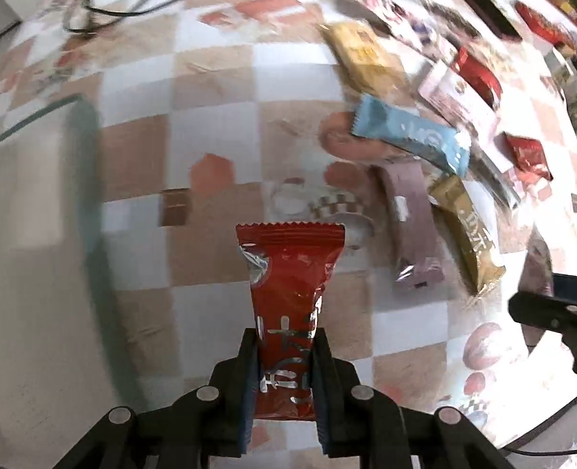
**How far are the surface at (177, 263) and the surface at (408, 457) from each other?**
184 millimetres

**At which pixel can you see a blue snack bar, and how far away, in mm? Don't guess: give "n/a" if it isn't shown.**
(409, 133), 222 millimetres

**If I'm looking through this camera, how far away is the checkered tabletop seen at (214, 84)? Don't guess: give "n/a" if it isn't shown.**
212 millimetres

